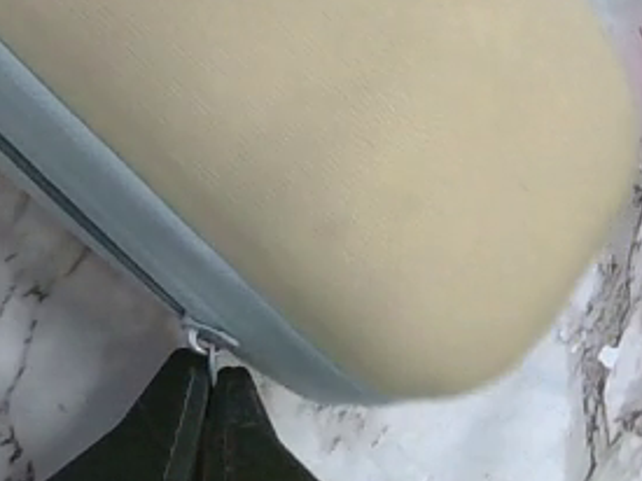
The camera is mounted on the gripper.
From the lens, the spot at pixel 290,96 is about 0.11 m away.
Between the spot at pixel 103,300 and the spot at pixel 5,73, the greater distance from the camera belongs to the spot at pixel 103,300.
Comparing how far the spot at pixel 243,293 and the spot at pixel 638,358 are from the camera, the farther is the spot at pixel 638,358.
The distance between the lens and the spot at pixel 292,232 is 0.11 m.
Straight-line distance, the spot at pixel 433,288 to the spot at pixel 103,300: 0.06 m.
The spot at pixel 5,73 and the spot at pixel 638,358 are 0.19 m apart.
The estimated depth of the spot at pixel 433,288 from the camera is 0.12 m.
